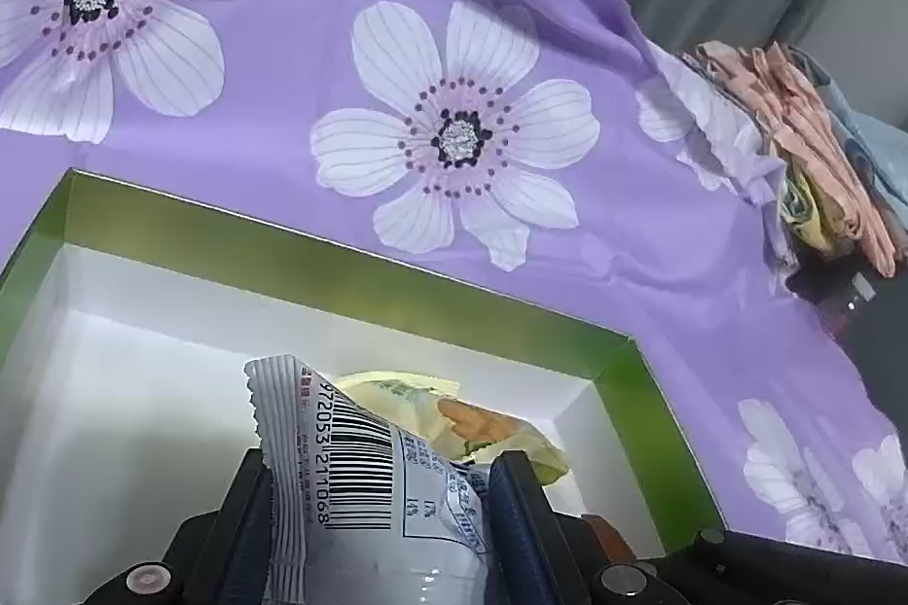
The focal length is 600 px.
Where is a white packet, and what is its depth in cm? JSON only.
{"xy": [381, 528], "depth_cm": 9.8}
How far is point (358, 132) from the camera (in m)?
0.425
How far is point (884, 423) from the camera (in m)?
0.547
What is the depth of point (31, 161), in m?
0.291
